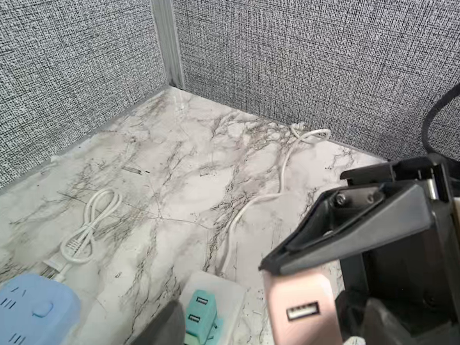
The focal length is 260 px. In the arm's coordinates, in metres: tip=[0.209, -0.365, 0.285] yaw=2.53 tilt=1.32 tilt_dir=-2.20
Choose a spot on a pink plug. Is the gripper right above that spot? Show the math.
Pink plug: at (304, 331)
Where the gripper would land: (269, 311)
Offset right in the image: about 0.013 m
Offset up in the image: about -0.003 m
Image right, in the arm's axes = (cos(yaw), sin(yaw)) = (cos(2.53), sin(2.53)) = (-0.819, 0.574)
Image up, in the arm's axes = (-sin(yaw), cos(yaw)) = (-0.574, -0.819)
Move = offset right * image right + offset up * image up = 0.013 * (-0.819, 0.574) + (-0.003) * (-0.574, -0.819) = (-0.009, 0.010) m
New position = tip + move = (0.209, -0.365) + (-0.009, 0.010) = (0.200, -0.355) m
Distance to move = sqrt((-0.009)^2 + 0.010^2) = 0.013 m
Lined up (within 0.02 m)? 0.013 < 0.02, so yes
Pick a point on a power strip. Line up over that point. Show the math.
Power strip: at (230, 292)
Where the gripper would land: (269, 311)
Offset right in the image: about -0.029 m
Offset up in the image: about 0.113 m
Image right, in the arm's axes = (cos(yaw), sin(yaw)) = (cos(2.53), sin(2.53)) = (-0.819, 0.574)
Image up, in the arm's axes = (-sin(yaw), cos(yaw)) = (-0.574, -0.819)
Move = offset right * image right + offset up * image up = -0.029 * (-0.819, 0.574) + 0.113 * (-0.574, -0.819) = (-0.041, -0.109) m
New position = tip + move = (0.209, -0.365) + (-0.041, -0.109) = (0.168, -0.474) m
Distance to move = sqrt((-0.041)^2 + (-0.109)^2) = 0.116 m
Lined up before the move (within 0.02 m)? 0.116 >= 0.02, so no
